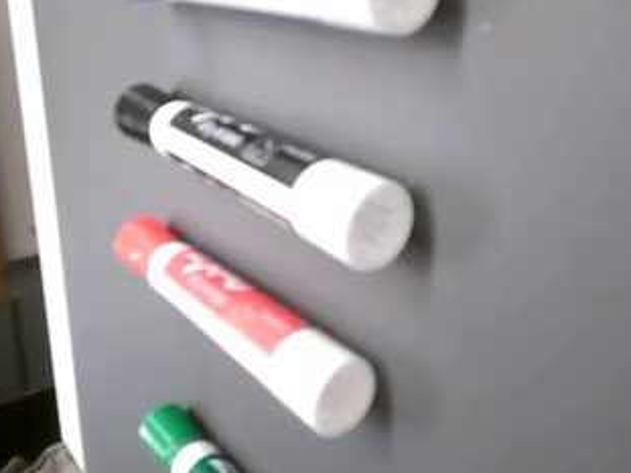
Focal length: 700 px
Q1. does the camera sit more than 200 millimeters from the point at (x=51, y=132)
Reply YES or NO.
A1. YES

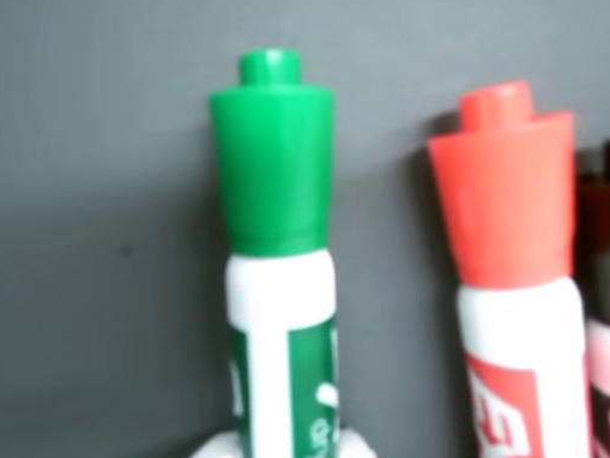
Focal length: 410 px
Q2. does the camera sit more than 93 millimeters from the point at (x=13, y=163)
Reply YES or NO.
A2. NO

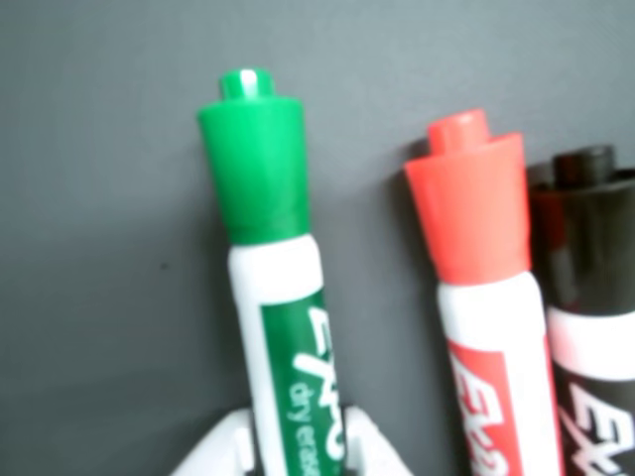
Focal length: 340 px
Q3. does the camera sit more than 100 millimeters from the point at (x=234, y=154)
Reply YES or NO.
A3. NO

